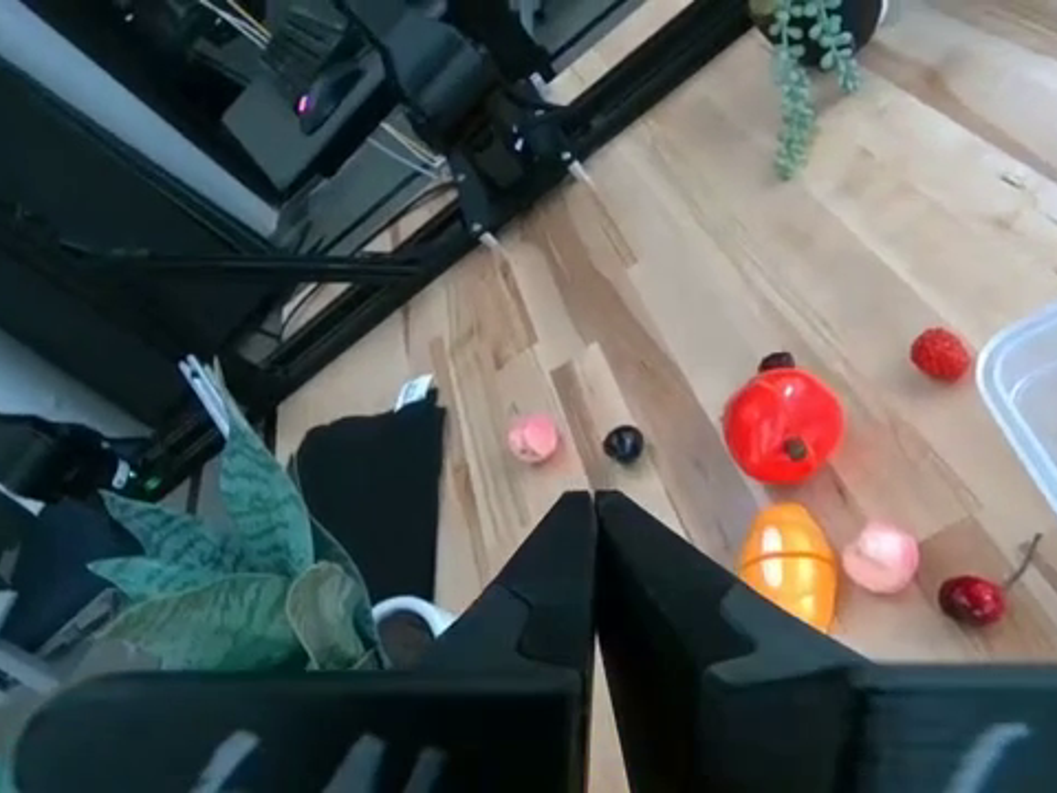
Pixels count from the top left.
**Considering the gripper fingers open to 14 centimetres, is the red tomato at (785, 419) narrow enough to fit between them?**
Yes

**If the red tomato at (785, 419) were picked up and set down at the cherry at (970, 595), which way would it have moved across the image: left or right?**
Right

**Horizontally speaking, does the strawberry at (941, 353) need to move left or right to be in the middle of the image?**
Left

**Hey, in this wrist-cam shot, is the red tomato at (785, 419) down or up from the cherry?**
Up

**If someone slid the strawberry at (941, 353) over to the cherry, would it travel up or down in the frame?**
Down

